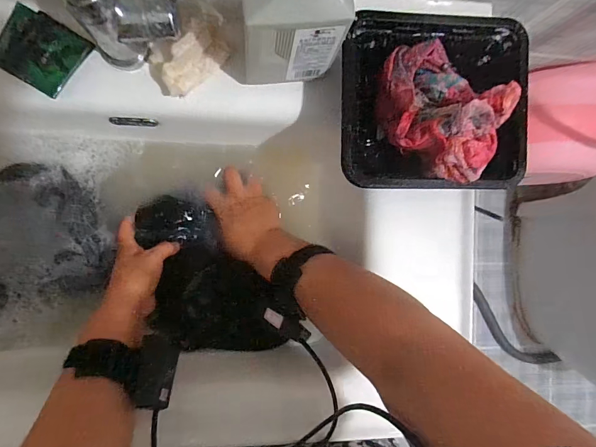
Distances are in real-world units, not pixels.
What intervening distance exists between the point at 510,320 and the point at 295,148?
1.20 m

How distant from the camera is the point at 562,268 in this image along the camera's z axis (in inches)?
43.73

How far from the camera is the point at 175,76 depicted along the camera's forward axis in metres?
0.38

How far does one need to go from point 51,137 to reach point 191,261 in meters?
0.23

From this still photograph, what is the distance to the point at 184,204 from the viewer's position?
486 millimetres

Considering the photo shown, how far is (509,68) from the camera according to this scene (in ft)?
1.31

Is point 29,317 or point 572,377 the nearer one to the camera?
point 29,317

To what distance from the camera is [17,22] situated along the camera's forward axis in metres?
0.37

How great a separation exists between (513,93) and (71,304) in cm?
54.5

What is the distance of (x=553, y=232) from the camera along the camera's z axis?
1.14 m

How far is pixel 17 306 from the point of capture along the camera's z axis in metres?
0.44

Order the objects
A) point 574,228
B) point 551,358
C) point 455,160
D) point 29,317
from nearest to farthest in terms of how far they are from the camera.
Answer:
point 455,160 < point 29,317 < point 574,228 < point 551,358

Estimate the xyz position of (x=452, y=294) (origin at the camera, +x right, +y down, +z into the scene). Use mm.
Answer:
(189, 88, 439)

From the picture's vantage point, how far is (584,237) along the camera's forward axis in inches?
40.06

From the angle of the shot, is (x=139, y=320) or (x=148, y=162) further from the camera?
(x=148, y=162)

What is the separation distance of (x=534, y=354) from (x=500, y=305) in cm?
21.3

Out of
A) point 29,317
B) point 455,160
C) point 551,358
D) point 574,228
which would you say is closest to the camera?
point 455,160

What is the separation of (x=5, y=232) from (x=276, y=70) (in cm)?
38.6

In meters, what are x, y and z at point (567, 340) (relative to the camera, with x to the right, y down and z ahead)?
(0.860, 0.375, 1.137)

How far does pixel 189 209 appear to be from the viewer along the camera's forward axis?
487 millimetres

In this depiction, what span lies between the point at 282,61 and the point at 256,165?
16.5cm

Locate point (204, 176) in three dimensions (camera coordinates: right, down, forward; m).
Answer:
(-0.124, -0.062, 0.485)

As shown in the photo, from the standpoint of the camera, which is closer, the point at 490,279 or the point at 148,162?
the point at 148,162
